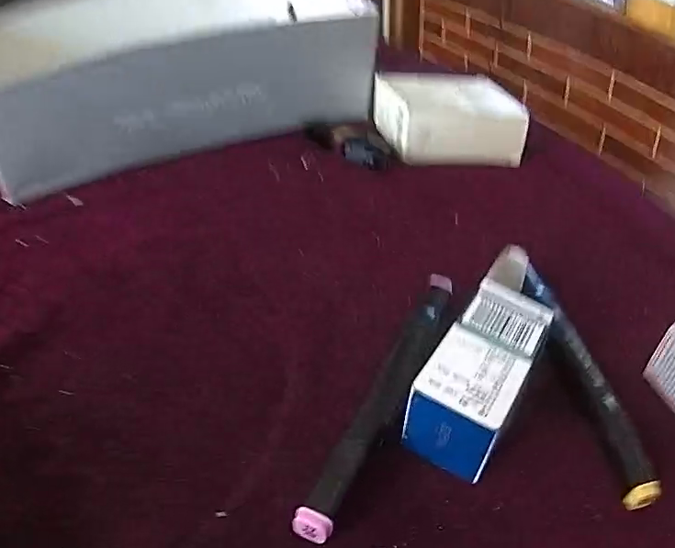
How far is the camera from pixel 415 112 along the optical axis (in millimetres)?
379

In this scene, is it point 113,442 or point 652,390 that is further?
point 652,390

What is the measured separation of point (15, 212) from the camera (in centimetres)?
33.7

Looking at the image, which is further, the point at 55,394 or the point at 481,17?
the point at 481,17

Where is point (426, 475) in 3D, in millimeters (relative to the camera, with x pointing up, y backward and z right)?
(-73, -200, 35)

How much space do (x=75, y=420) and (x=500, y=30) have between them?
1.117 meters

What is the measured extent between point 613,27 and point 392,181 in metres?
0.732

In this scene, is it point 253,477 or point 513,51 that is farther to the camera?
point 513,51

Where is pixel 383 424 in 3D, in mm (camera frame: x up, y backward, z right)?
(-55, -205, 18)

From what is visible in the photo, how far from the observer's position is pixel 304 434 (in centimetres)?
21.1

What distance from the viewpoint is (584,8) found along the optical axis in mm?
852

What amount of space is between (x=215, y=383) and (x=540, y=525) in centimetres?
14.4

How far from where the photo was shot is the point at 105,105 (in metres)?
0.333

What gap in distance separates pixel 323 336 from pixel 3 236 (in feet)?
0.722

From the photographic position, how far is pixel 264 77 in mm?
378

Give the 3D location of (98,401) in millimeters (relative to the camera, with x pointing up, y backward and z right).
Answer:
(-51, -216, -100)

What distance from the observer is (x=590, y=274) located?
314 millimetres

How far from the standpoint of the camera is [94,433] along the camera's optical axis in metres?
0.203

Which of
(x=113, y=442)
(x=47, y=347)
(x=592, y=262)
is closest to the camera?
(x=113, y=442)

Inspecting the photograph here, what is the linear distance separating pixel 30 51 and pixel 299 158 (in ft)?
0.861

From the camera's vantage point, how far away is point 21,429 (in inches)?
7.91

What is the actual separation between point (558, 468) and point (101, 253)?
257 millimetres

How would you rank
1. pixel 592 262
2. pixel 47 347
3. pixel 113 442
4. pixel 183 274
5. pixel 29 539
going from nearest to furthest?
pixel 29 539 < pixel 113 442 < pixel 47 347 < pixel 183 274 < pixel 592 262
